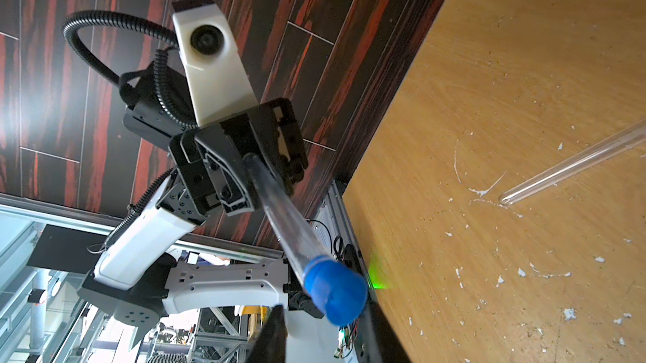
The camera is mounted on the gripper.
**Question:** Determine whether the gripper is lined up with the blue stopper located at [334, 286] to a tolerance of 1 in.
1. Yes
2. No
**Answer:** 1

